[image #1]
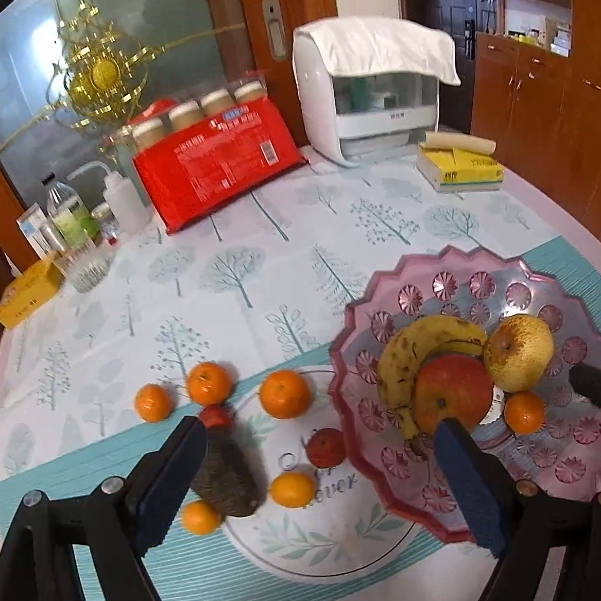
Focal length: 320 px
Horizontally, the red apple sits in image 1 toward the right.
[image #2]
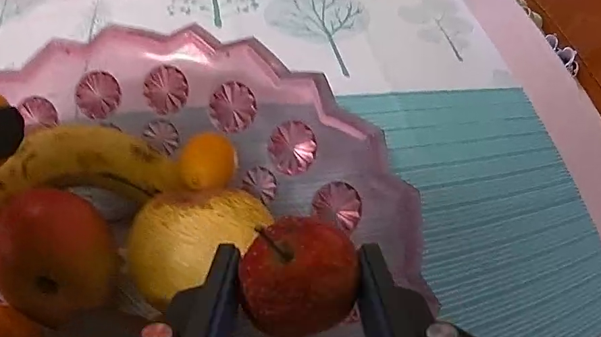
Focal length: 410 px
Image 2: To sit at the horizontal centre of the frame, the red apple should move right.
